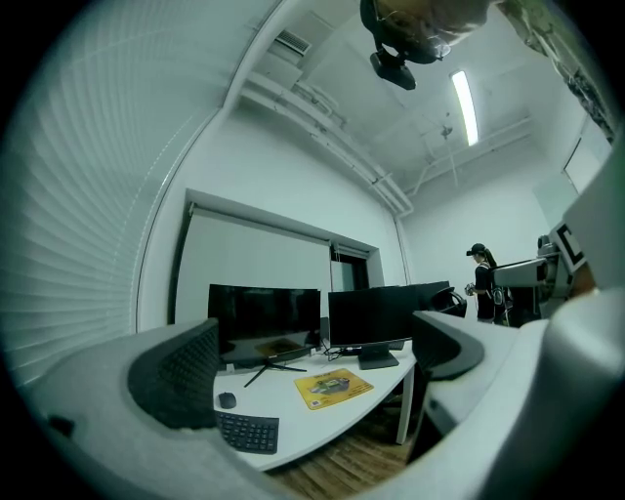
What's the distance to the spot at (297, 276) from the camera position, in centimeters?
Around 122.3 centimeters
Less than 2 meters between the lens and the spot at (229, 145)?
Yep
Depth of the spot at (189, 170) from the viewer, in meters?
Around 0.645 meters
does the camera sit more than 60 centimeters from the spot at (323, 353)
Yep
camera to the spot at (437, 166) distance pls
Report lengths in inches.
Around 93.0 inches
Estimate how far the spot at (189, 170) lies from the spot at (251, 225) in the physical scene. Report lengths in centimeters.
Around 56.2 centimeters
